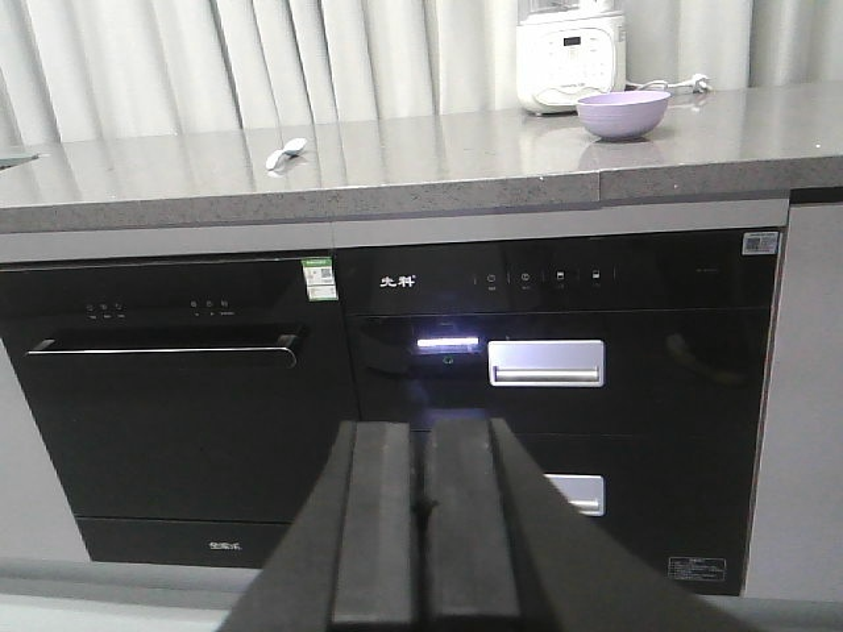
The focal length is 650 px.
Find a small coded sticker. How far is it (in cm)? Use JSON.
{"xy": [761, 241], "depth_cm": 83.1}
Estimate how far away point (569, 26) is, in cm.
116.4
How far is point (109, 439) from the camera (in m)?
1.14
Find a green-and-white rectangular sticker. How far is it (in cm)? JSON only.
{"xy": [319, 279], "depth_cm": 94.8}
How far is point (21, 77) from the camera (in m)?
1.57
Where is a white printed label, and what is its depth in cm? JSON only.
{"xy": [696, 570], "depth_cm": 105.5}
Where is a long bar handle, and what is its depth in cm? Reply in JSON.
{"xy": [171, 350], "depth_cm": 100.1}
